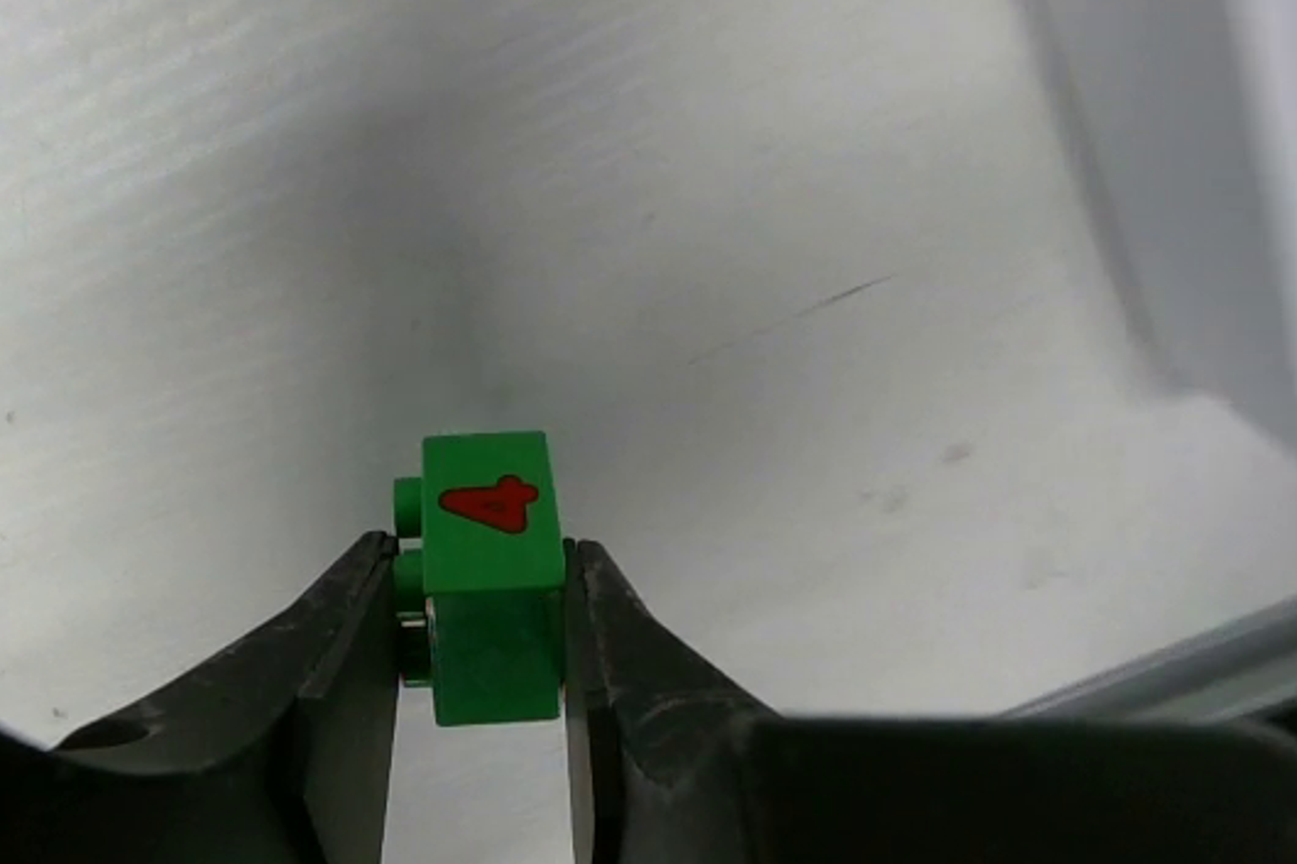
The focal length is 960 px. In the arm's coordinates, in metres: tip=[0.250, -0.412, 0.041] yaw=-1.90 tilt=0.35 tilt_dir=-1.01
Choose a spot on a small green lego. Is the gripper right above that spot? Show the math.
Small green lego: at (490, 586)
Where the gripper would land: (485, 560)
Error right in the picture ≈ -0.002 m
Error up in the picture ≈ 0.011 m, ignoring height (the point only appears below the landing spot because of the viewpoint)
Picture right, in the arm's axes = (cos(yaw), sin(yaw)) = (cos(-1.90), sin(-1.90)) = (-0.323, -0.946)
Picture up, in the arm's axes = (-sin(yaw), cos(yaw)) = (0.946, -0.323)
Move = error right × picture right + error up × picture up = -0.002 × (-0.323, -0.946) + 0.011 × (0.946, -0.323) = (0.011, -0.002) m
New position = tip + move = (0.250, -0.412) + (0.011, -0.002) = (0.261, -0.414) m
Length of the move = √(0.011² + (-0.002)²) = 0.011 m
Lined up (within 0.02 m)? 0.011 < 0.02, so yes
